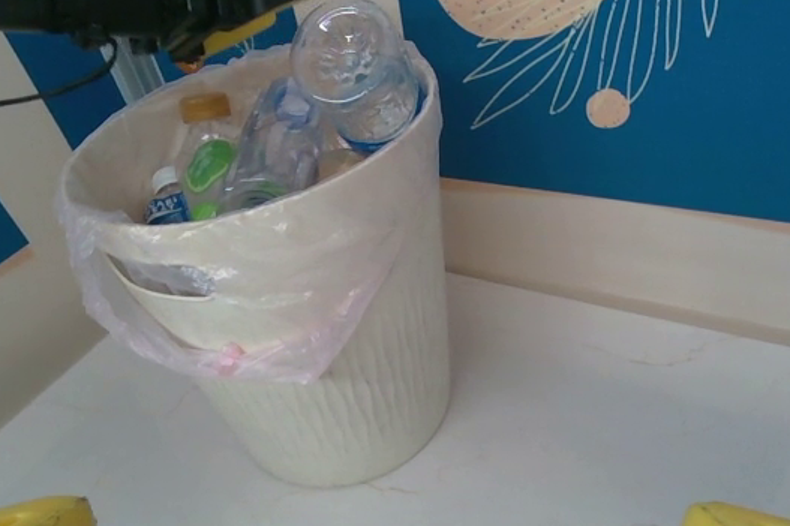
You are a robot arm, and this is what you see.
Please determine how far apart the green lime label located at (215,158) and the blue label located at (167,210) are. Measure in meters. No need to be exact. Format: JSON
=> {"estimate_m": 0.07}
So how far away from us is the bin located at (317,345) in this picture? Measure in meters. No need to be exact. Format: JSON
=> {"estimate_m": 0.37}
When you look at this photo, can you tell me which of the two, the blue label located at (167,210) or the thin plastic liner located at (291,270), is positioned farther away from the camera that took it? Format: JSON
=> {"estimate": "blue label"}
